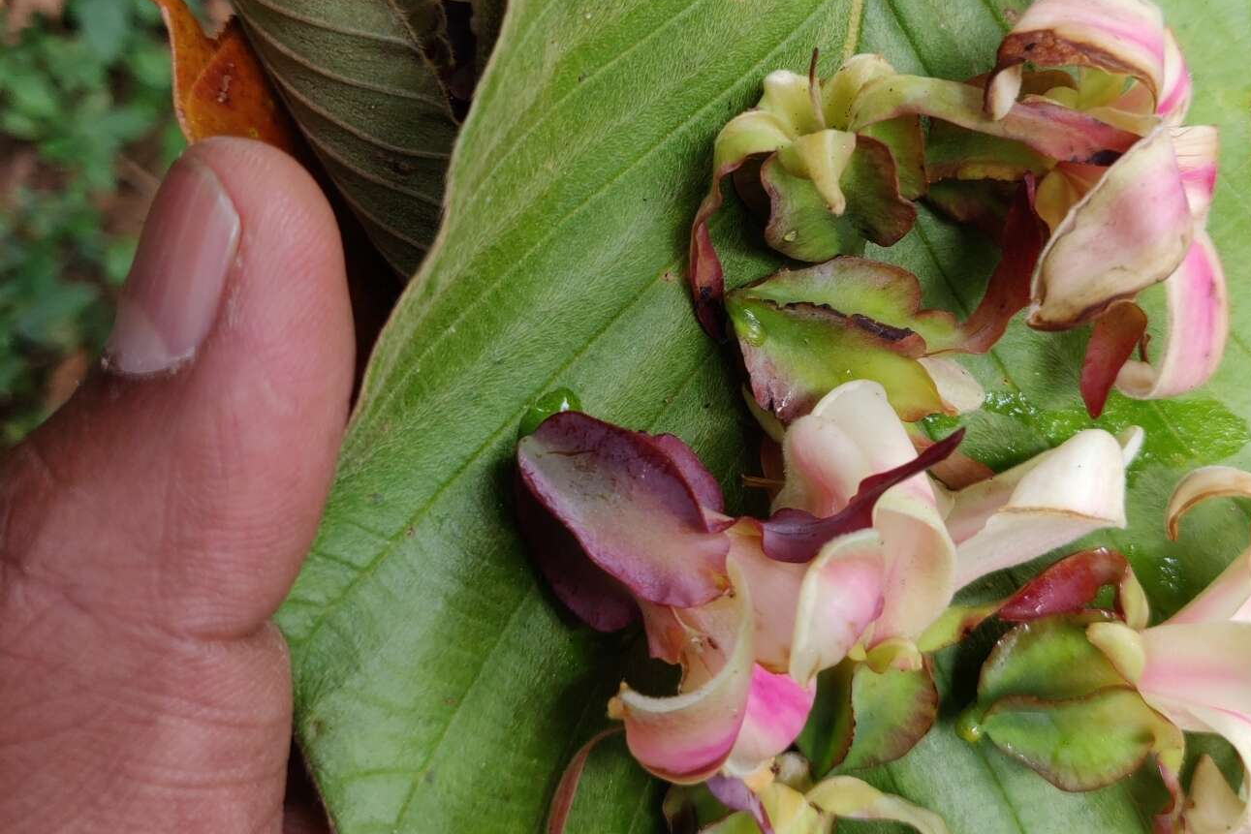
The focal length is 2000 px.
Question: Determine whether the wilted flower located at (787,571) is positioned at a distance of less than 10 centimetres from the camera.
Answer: nope

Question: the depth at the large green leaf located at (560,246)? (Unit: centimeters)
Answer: about 19.6 centimetres

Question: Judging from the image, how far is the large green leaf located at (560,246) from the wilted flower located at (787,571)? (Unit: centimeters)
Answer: about 3.9 centimetres

